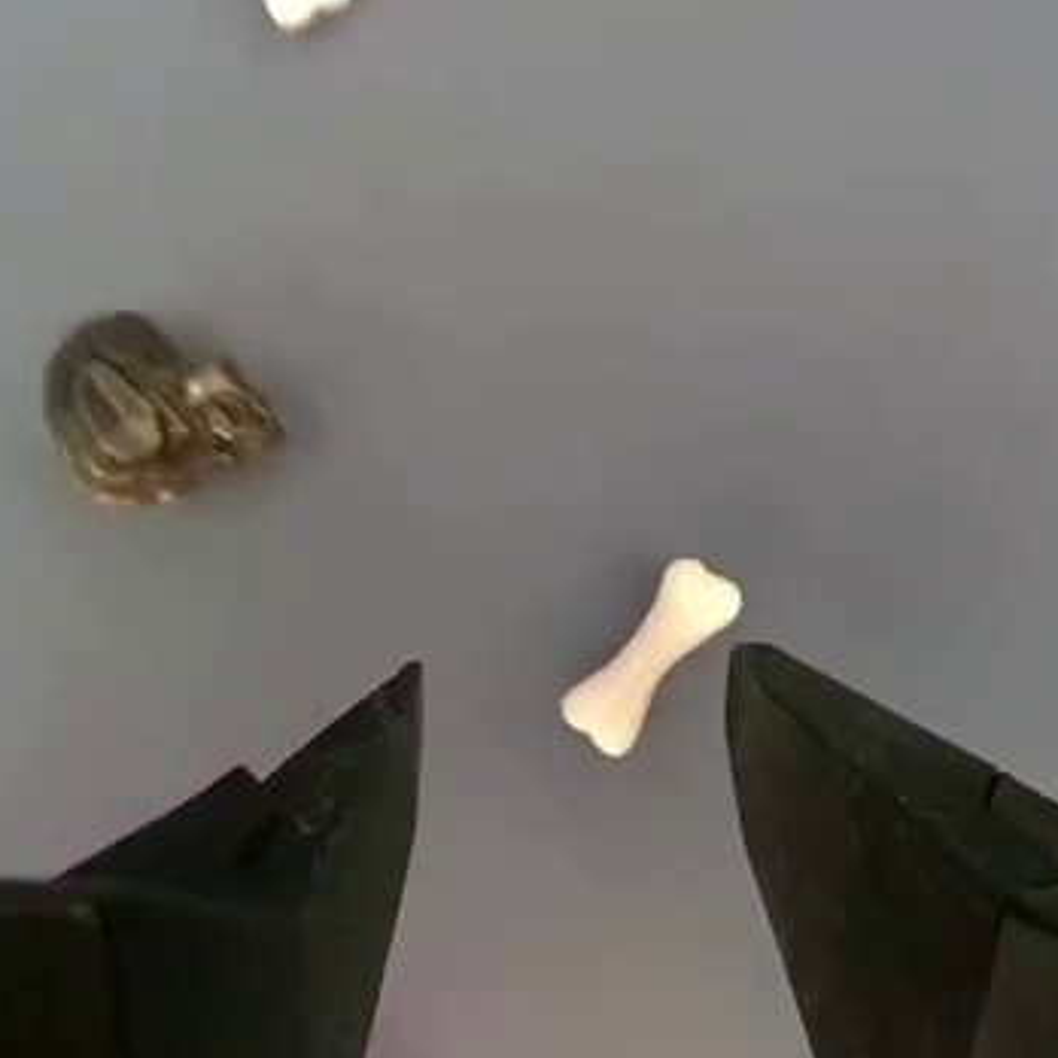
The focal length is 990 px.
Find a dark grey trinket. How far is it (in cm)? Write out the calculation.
Location: (156, 414)
Endpoints: (54, 442), (240, 364)
Span in pixels = √((240 - 54)² + (442 - 364)²) = 202 px
Physical span ≈ 2.1 cm
Distance = focal length · physical span / span in pixels = 990 · 2.1 / 202 = 10.3 cm
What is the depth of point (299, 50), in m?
0.10
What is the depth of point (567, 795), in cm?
12.2
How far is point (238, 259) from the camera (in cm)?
11.1
